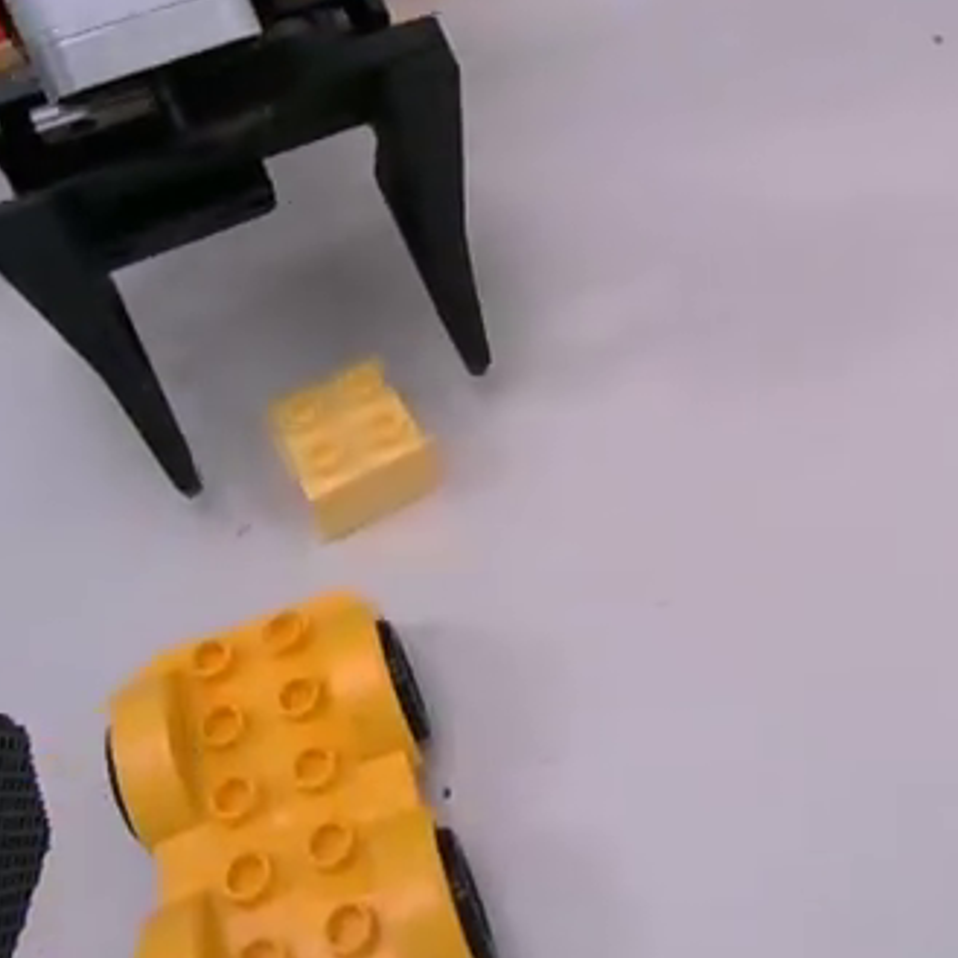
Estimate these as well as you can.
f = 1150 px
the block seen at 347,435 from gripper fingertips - 0.199m.
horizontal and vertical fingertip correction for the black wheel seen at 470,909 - 0.020m left / 0.108m down.
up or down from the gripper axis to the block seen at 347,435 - Down.
